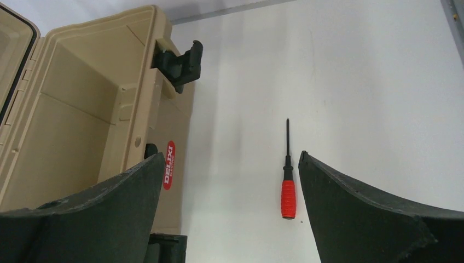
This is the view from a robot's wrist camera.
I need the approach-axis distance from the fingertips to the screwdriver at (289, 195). 7 centimetres
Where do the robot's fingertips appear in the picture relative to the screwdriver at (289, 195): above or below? above
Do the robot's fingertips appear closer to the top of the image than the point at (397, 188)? yes
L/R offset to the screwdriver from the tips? 9 centimetres to the right
